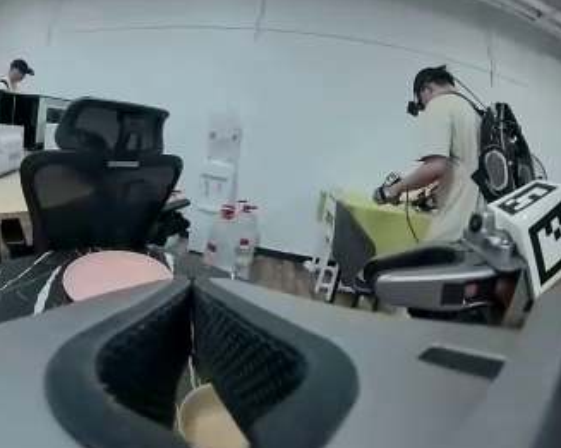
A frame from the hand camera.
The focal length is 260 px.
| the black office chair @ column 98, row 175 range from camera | 57.1 centimeters |
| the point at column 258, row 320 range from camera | 8.7 centimeters |
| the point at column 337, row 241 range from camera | 171.5 centimeters |
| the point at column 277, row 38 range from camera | 201.6 centimeters |
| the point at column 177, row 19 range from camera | 185.0 centimeters |
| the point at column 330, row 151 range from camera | 235.6 centimeters |
